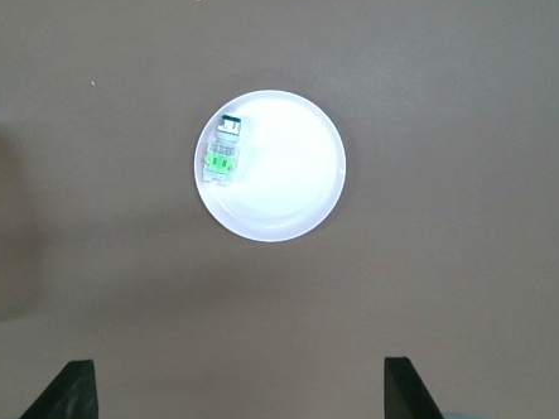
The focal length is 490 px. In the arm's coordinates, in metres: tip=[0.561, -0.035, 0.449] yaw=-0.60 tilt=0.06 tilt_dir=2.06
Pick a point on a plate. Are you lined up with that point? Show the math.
Plate: at (279, 188)
Where the gripper would land: (278, 205)
Gap right in the image ≈ 0.001 m
Gap up in the image ≈ 0.021 m
Image right, in the arm's axes = (cos(yaw), sin(yaw)) = (cos(-0.60), sin(-0.60)) = (0.825, -0.565)
Image up, in the arm's axes = (-sin(yaw), cos(yaw)) = (0.565, 0.825)
Move = gap right · image right + gap up · image up = 0.001 · (0.825, -0.565) + 0.021 · (0.565, 0.825) = (0.013, 0.017) m
Goal = tip + move = (0.561, -0.035) + (0.013, 0.017) = (0.574, -0.018) m
Distance to move = √(0.013² + 0.017²) = 0.021 m
Lined up (within 0.02 m)? 0.021 ≥ 0.02, so no
